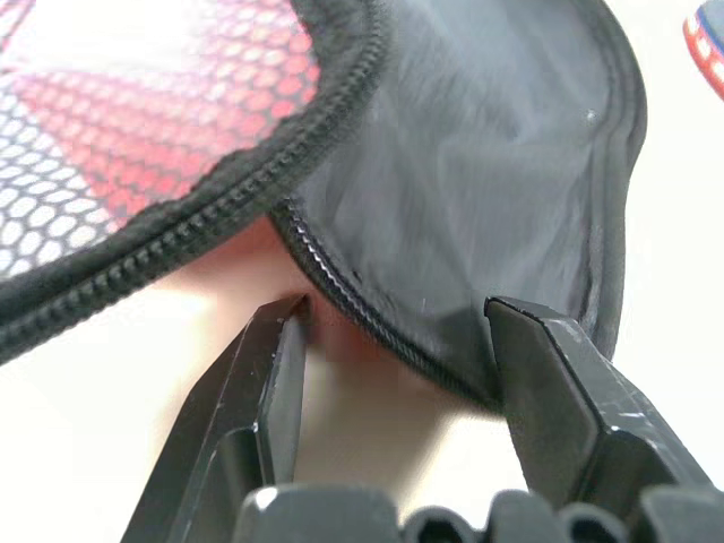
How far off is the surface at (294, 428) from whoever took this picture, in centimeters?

about 8.3 cm

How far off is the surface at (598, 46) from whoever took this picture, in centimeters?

about 20.9 cm

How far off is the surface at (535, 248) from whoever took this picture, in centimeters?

about 13.3 cm

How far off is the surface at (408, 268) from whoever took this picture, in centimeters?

about 10.5 cm

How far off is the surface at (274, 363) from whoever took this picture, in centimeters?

about 7.2 cm

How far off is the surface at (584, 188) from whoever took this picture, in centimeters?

about 15.4 cm

